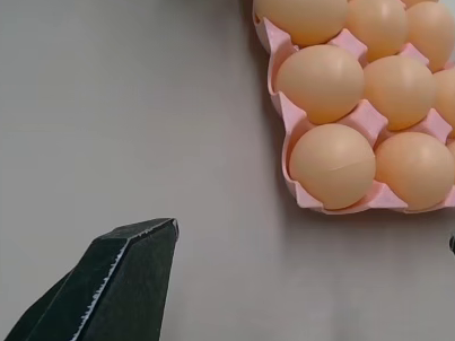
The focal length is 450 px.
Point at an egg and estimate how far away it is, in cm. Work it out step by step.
Pixel: (332, 163)
Edge pixels: (304, 136), (367, 192)
Size in the image = √((367 - 304)² + (192 - 136)²) = 84 px
Actual size ≈ 3.8 cm
Distance from the camera = focal length × actual size / size in the image = 450 × 3.8 / 84 = 20.4 cm
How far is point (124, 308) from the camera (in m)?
0.070
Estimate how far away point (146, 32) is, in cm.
23.5
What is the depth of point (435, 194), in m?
0.212
